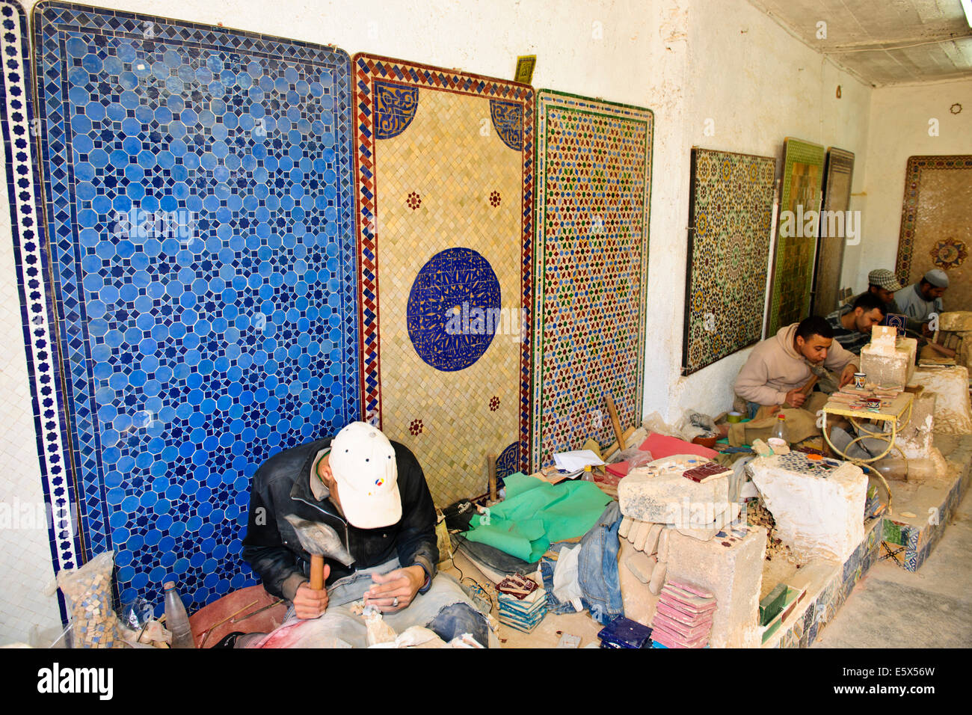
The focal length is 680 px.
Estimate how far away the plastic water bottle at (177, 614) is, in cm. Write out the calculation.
Edge pixels: (167, 581), (184, 648)
Real span ~ 26.8 cm
Apparent span = sqrt((184 - 167)**2 + (648 - 581)**2) = 69 px
Distance = focal length * real span / apparent span = 680 * 26.8 / 69 = 264.1 cm
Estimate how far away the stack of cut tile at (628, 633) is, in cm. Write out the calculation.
Edge pixels: (599, 631), (651, 633)
Real span ~ 22.4 cm
Apparent span = sqrt((651 - 599)**2 + (633 - 631)**2) = 52 px
Distance = focal length * real span / apparent span = 680 * 22.4 / 52 = 292.9 cm
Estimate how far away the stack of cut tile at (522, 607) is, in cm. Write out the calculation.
Edge pixels: (524, 576), (524, 632)
Real span ~ 26.0 cm
Apparent span = 632 - 576 = 56 px
Distance = focal length * real span / apparent span = 680 * 26.0 / 56 = 315.7 cm
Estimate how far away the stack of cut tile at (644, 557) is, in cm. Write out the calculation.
Edge pixels: (658, 523), (654, 594)
Real span ~ 32.0 cm
Apparent span = sqrt((658 - 654)**2 + (594 - 523)**2) = 71 px
Distance = focal length * real span / apparent span = 680 * 32.0 / 71 = 306.5 cm
